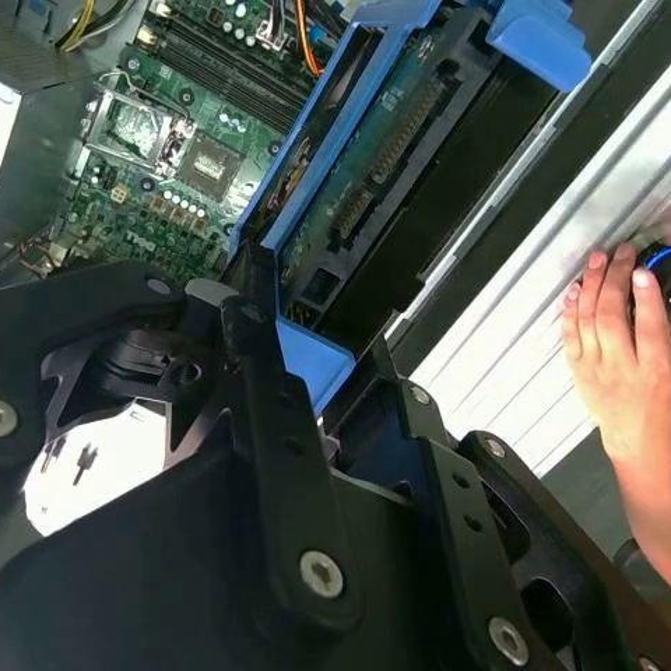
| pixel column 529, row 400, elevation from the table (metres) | 0.000 |
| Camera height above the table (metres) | 0.451 |
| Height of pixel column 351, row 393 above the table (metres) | 0.340 |
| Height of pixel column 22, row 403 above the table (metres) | 0.396 |
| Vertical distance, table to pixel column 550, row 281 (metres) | 0.000 |
